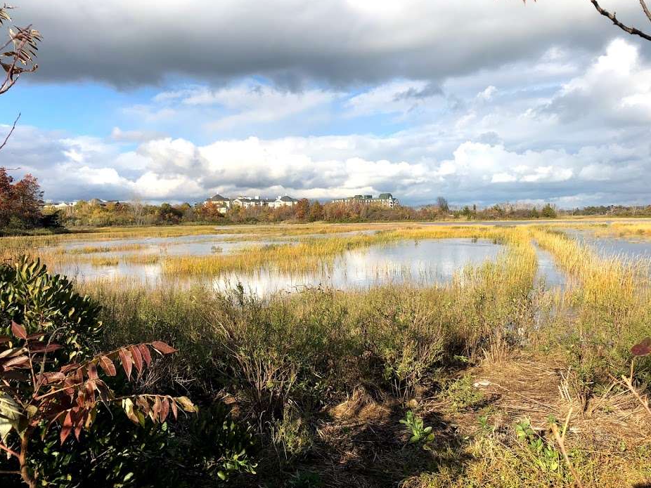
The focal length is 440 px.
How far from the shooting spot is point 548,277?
48.4 ft

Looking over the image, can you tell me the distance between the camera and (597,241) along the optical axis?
28.7 m

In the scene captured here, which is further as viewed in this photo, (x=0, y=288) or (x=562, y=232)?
(x=562, y=232)

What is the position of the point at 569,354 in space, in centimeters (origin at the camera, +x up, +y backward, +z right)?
(-117, -471, 256)

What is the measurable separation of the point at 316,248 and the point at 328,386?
18.3 m

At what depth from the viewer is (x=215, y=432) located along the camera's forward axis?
2.39m

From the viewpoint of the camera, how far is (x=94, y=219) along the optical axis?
7543cm

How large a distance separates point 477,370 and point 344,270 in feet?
36.3

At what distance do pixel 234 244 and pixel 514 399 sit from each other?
2741 centimetres

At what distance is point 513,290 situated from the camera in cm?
842

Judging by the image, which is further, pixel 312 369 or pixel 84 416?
pixel 312 369

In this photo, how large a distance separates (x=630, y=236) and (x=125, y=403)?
3967 cm

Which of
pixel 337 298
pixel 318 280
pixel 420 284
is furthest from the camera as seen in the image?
pixel 318 280

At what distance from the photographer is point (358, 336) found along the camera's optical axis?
555 cm

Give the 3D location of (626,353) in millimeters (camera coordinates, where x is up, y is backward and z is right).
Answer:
(-1115, -4579, 3059)

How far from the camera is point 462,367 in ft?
19.5

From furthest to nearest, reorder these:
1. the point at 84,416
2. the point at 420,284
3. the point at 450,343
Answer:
1. the point at 420,284
2. the point at 450,343
3. the point at 84,416

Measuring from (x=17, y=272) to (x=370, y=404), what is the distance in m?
3.34

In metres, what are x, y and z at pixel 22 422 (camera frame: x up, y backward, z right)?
(-0.44, -1.06, -0.74)

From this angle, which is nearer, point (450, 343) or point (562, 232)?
point (450, 343)

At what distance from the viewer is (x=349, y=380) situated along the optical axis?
490 centimetres

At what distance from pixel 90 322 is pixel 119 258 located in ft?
72.1

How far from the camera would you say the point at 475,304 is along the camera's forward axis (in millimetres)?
7214
